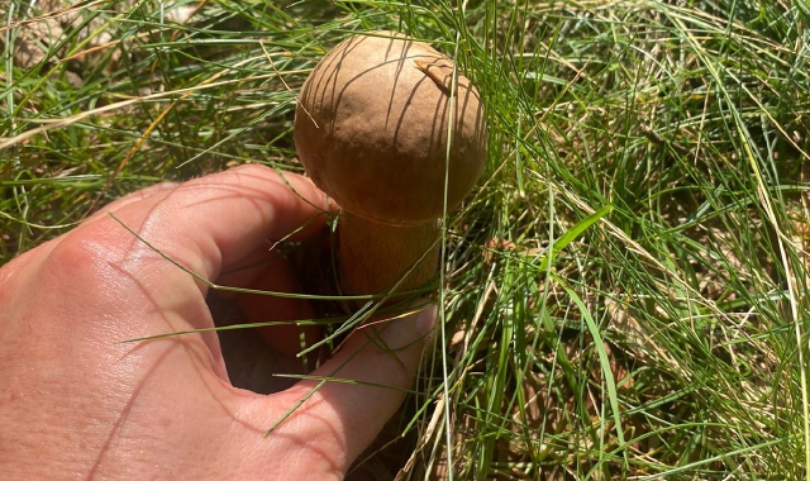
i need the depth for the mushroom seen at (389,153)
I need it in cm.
Roughly 31.2 cm.

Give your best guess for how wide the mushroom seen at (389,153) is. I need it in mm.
It measures about 51 mm.

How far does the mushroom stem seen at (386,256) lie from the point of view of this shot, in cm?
It's about 36.4 cm away.

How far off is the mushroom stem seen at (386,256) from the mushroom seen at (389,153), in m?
About 0.060 m.

